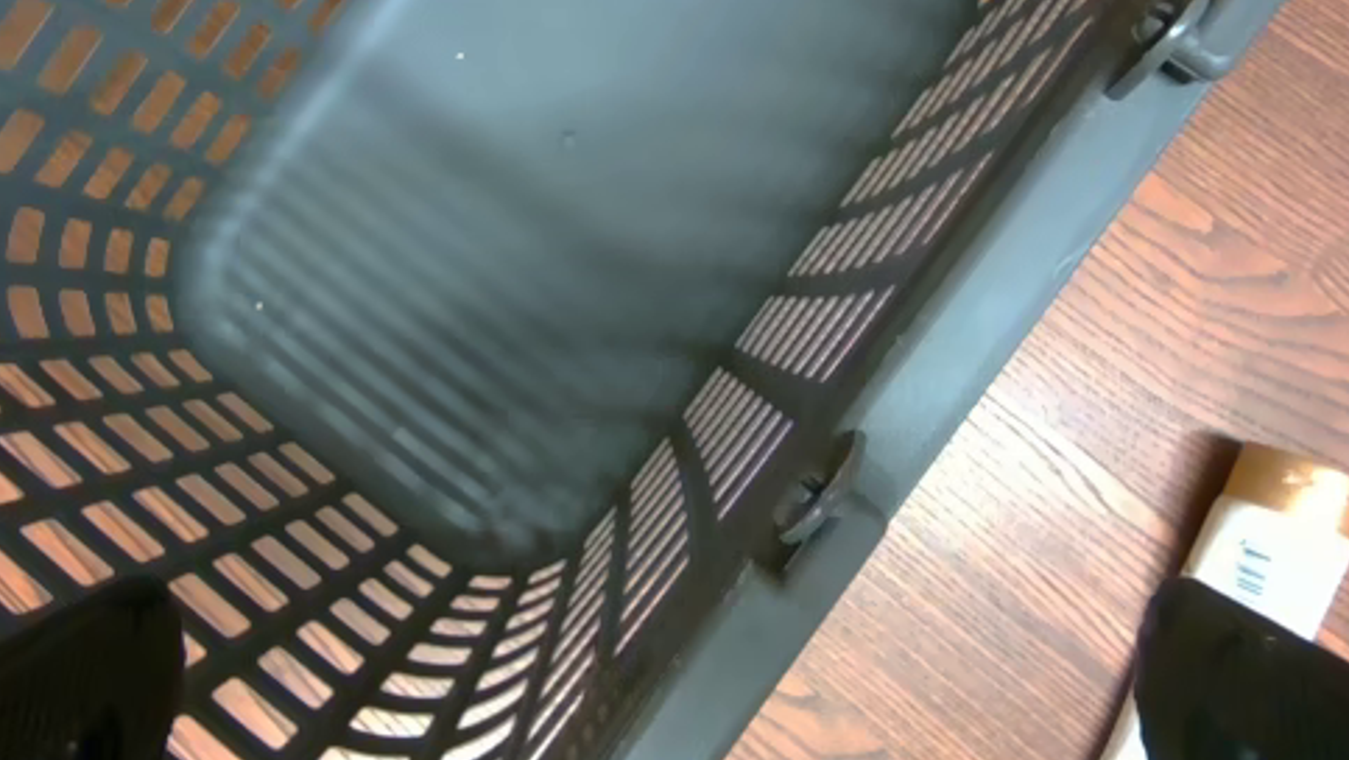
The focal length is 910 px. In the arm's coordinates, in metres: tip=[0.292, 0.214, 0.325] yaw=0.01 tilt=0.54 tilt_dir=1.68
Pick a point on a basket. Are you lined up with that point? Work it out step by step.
Basket: at (587, 222)
Where the gripper would land: (682, 450)
Gap right in the image ≈ -0.044 m
Gap up in the image ≈ 0.097 m
Image right, in the arm's axes = (cos(yaw), sin(yaw)) = (cos(0.01), sin(0.01)) = (1.000, 0.010)
Image up, in the arm's axes = (-sin(yaw), cos(yaw)) = (-0.010, 1.000)
Move = gap right × image right + gap up × image up = -0.044 × (1.000, 0.010) + 0.097 × (-0.010, 1.000) = (-0.045, 0.097) m
New position = tip + move = (0.292, 0.214) + (-0.045, 0.097) = (0.247, 0.311) m
Distance to move = √((-0.045)² + 0.097²) = 0.107 m
Lined up (within 0.02 m)? 0.107 ≥ 0.02, so no
